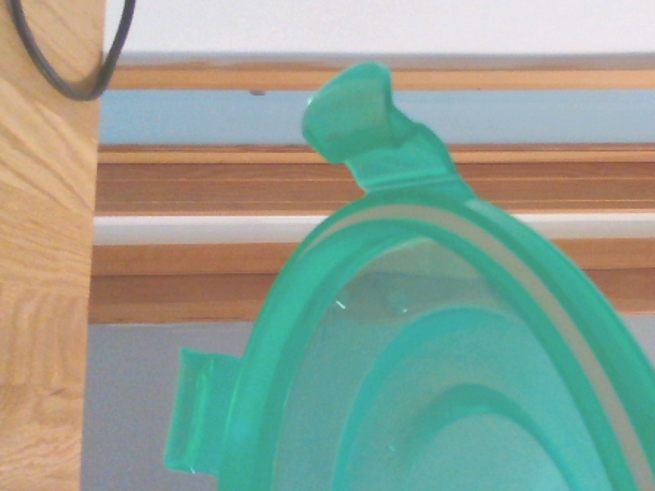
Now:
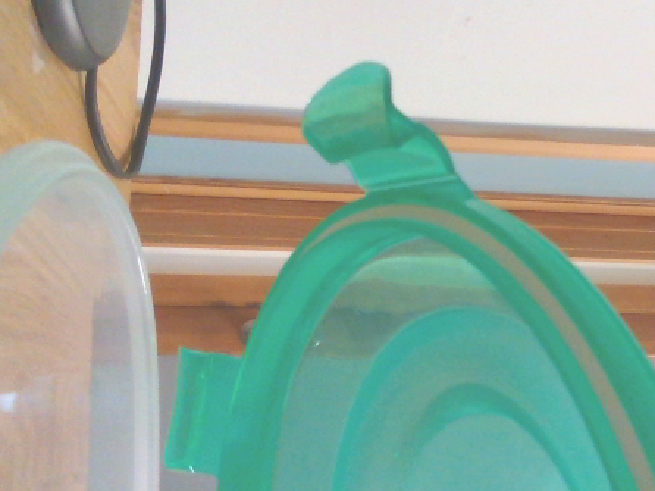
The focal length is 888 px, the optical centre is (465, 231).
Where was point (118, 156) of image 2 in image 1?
[75, 78]
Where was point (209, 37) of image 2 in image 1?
out of view
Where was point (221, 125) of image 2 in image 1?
[243, 69]
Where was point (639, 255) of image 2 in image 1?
out of view
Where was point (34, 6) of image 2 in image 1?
out of view
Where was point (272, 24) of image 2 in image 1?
out of view
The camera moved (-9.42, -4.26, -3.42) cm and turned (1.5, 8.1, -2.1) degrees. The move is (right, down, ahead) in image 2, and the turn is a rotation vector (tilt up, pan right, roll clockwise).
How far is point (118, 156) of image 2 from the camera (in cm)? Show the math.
Same point in image 1: (75, 78)
Lens distortion: small
Without the rotation = (75, 78) rotated by (-1.5, -8.1, 2.1) degrees = (-77, 74)
Parallax in x = -77 - 118 = -195 px
Pixels from centre = -77 - 465 = -542 px
Depth = (focal length * move right - pixels from centre * move ahead) / parallax = (888 * (-9.42) - (-542) * (-3.42)) / (-195) = (-8364.96 - 1853.64) / (-195) = -10218.6 / (-195) = 52.4 cm
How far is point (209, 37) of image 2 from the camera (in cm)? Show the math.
Same point in image 1: out of view, so can't triangulate
Estimated depth ≈ 74.8 cm
